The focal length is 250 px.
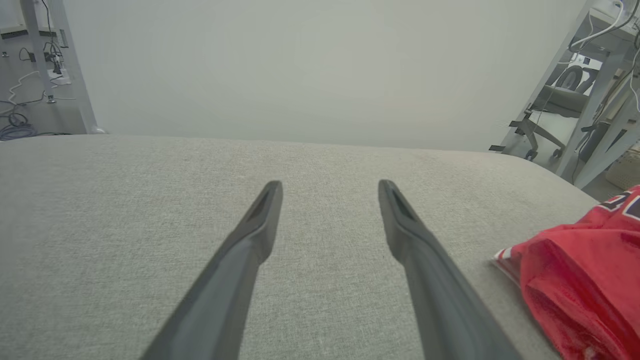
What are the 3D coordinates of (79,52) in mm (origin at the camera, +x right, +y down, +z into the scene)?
(-494, -243, 474)

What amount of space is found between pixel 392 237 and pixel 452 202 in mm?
293

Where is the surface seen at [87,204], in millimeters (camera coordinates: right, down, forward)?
(-225, 33, 227)

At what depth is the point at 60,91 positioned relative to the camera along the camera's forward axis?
4.129 ft

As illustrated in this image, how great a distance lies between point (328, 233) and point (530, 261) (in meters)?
0.193

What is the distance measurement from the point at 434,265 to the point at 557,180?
636 mm

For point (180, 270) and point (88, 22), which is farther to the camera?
point (88, 22)

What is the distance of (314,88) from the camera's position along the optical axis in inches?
23.58

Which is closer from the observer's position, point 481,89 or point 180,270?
point 180,270

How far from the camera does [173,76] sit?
0.530 metres

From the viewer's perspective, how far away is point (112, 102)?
540 mm

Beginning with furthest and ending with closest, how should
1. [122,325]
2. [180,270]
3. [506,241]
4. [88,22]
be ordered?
[88,22]
[506,241]
[180,270]
[122,325]

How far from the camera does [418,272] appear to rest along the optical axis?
72 mm

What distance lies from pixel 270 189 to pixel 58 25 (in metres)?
0.664

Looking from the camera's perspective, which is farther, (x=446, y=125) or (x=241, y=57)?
(x=446, y=125)

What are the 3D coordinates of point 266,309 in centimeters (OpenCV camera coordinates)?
(-3.9, 10.3, 17.8)

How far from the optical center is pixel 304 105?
0.620 m

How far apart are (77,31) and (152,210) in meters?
0.497

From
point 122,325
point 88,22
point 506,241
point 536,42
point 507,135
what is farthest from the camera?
point 507,135

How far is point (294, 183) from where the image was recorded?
1.011ft

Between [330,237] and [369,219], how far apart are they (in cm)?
5.6

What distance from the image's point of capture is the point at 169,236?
21.3cm

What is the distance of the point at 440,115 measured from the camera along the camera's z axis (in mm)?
709
